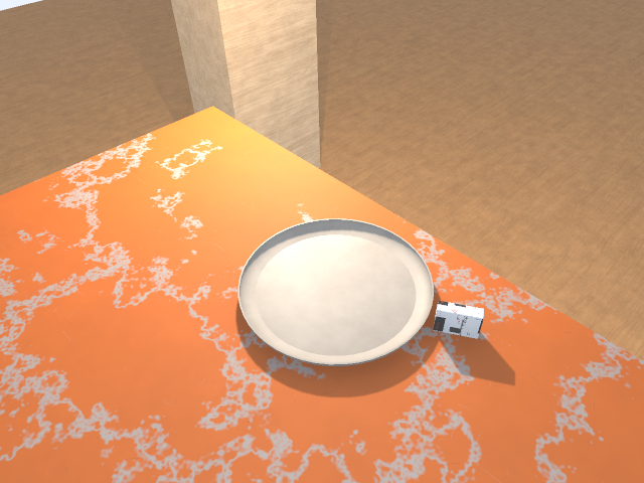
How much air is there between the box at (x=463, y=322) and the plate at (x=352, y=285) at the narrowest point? ~7 millimeters
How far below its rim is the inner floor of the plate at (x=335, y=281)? ~14 millimeters
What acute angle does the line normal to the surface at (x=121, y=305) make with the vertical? ~0 degrees
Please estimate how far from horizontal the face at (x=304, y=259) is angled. ~0 degrees
